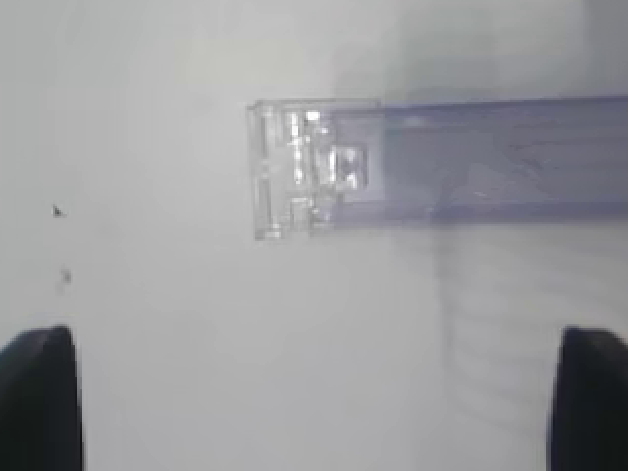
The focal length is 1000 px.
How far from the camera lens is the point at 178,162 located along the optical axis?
29.1 cm

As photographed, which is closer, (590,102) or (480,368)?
(590,102)

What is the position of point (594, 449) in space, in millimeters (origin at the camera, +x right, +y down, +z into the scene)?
(29, 22, 105)

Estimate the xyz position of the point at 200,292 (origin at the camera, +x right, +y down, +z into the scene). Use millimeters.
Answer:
(-34, 17, 300)

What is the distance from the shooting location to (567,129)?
0.273m

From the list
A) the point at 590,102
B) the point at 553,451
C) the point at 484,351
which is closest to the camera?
the point at 553,451

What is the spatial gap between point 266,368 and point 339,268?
0.126 ft

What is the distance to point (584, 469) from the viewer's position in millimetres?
108

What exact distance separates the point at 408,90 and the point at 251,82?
0.045 metres

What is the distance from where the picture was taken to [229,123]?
286mm

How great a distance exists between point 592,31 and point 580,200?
0.047 m

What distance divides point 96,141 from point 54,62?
0.086ft

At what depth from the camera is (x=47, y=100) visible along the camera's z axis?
0.957ft

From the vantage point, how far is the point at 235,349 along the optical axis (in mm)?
303

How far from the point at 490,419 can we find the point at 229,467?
8.0 cm

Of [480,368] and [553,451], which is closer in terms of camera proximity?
[553,451]

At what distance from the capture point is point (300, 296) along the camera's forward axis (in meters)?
0.296

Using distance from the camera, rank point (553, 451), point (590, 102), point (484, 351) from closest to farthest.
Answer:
1. point (553, 451)
2. point (590, 102)
3. point (484, 351)

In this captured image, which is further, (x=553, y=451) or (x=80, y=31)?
(x=80, y=31)

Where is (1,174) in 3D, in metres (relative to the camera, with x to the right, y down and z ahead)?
(-0.094, -0.018, 0.299)

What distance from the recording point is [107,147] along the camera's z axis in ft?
0.960

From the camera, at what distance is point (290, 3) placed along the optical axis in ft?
0.902

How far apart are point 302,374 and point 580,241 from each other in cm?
8.9
